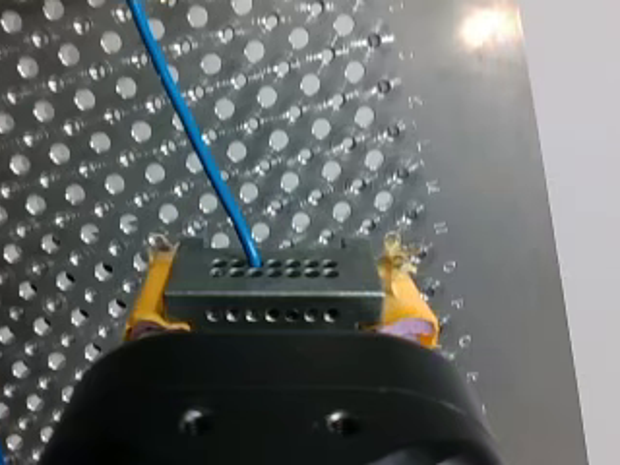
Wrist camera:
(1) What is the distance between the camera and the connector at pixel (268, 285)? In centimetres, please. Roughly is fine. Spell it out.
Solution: eleven centimetres
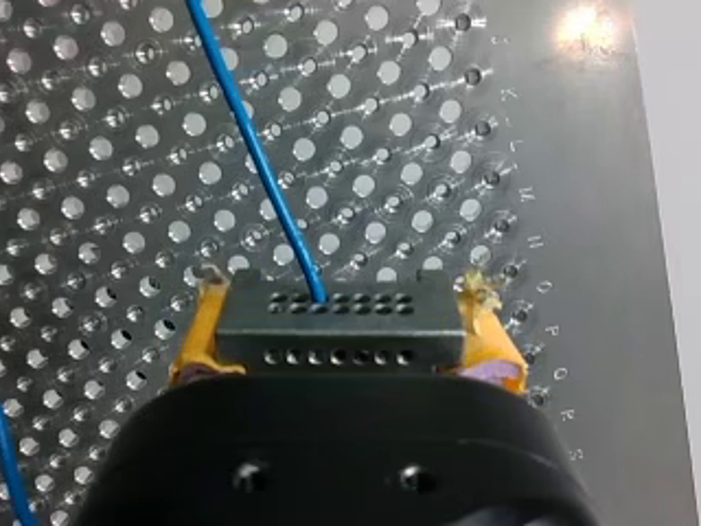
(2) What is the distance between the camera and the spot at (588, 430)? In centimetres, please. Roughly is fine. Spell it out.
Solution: thirty-two centimetres
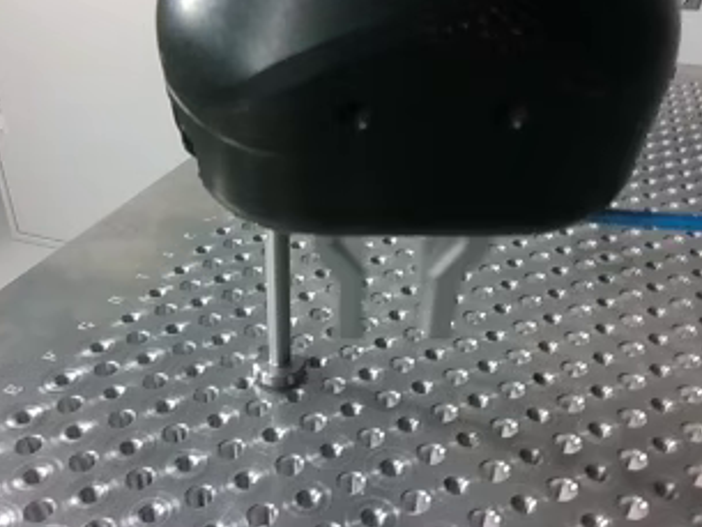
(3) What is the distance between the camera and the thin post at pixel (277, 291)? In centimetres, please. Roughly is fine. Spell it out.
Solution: twenty-three centimetres
